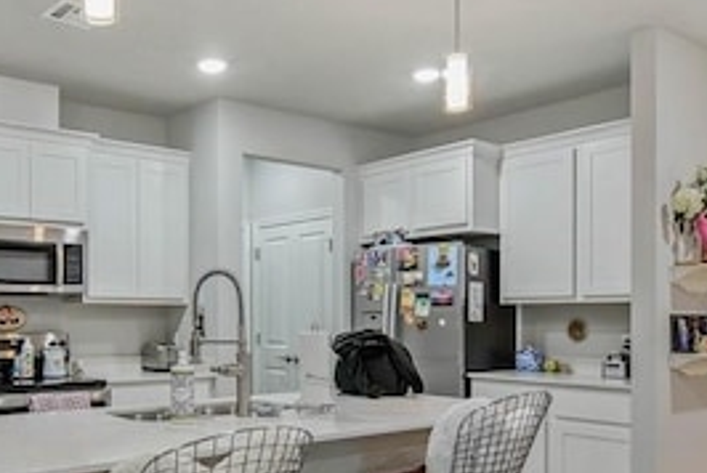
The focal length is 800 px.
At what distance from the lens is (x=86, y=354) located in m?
5.15

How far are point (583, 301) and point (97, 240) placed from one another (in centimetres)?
304

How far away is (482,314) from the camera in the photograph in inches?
211

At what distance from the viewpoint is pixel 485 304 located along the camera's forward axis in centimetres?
540

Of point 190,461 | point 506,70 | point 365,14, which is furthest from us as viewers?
point 506,70

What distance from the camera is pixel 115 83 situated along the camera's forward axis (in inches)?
195

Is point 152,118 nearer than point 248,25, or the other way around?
point 248,25

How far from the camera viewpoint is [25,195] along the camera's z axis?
4.55 meters

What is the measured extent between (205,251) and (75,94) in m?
1.33

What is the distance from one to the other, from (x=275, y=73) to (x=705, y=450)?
127 inches

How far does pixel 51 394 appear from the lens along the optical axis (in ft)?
13.9

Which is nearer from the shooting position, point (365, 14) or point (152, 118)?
point (365, 14)

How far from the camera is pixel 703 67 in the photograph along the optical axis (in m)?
4.76

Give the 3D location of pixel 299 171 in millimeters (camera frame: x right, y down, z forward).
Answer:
(-485, -521, 6711)

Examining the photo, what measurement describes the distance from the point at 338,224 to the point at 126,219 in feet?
5.47

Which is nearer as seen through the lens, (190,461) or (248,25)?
(190,461)

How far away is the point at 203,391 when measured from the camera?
500 cm

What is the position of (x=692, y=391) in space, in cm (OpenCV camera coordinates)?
(178, 85, 452)

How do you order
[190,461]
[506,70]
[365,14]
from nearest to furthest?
[190,461] < [365,14] < [506,70]

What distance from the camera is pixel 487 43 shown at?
177 inches

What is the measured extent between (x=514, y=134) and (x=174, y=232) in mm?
2481

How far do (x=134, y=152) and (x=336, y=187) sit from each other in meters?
1.65

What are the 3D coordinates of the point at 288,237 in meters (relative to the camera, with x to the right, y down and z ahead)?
(-0.56, 0.02, 6.53)
